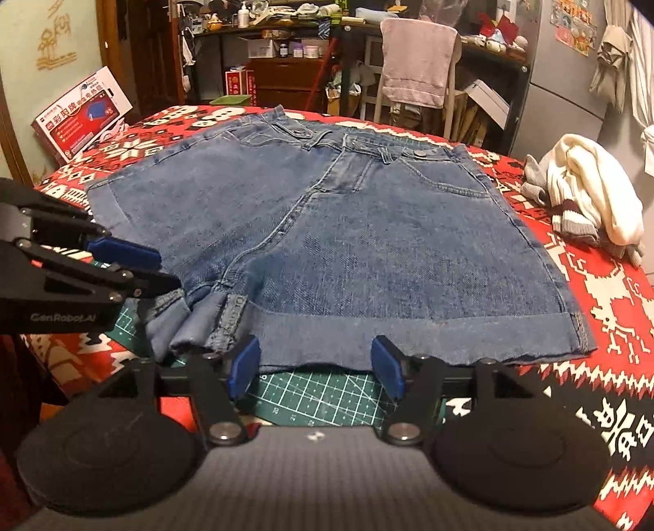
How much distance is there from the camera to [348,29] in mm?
1201

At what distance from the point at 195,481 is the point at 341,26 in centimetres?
175.4

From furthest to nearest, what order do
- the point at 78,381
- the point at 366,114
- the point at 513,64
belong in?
the point at 366,114 > the point at 513,64 > the point at 78,381

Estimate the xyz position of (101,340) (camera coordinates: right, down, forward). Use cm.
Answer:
(-15.3, 5.2, 17.5)

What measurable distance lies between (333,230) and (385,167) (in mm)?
138

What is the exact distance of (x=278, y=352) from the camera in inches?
6.51

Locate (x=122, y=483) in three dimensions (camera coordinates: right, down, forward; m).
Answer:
(-0.033, 0.037, 0.034)

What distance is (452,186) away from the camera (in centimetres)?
30.9

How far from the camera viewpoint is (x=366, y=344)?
17.2cm

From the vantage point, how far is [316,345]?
170mm

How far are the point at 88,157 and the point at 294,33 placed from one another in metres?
1.672

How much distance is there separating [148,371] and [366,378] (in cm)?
12.3

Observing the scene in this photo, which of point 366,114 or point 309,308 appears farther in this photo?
point 366,114

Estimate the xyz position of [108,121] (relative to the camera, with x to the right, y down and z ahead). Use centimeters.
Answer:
(-113.8, -80.8, 123.8)

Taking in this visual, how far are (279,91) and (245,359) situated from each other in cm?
200.1

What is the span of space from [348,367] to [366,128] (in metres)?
0.448

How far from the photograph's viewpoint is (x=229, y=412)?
6.2 cm

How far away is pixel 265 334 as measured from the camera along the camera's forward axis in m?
0.171

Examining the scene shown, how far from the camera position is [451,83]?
0.976 meters

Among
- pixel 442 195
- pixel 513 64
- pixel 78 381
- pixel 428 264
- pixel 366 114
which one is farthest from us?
pixel 366 114

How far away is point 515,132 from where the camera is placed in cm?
122.7

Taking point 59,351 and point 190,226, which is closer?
point 59,351

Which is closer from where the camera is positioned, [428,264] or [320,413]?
[320,413]
